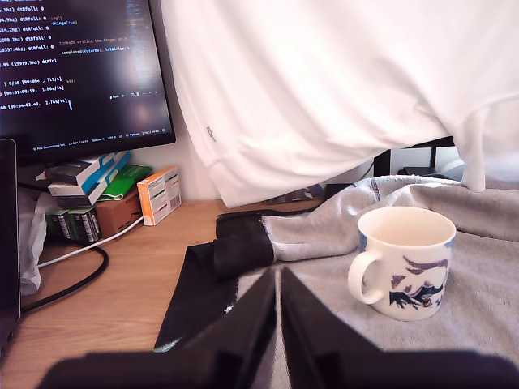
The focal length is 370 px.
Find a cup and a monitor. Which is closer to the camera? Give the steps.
Cup: pixel (406, 262), depth ≈ 30.2 cm
Monitor: pixel (78, 72), depth ≈ 48.8 cm
Compare the depths: 30.2 < 48.8
Answer: cup
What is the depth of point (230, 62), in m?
0.471
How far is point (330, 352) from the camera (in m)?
0.067
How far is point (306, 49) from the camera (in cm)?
43.9
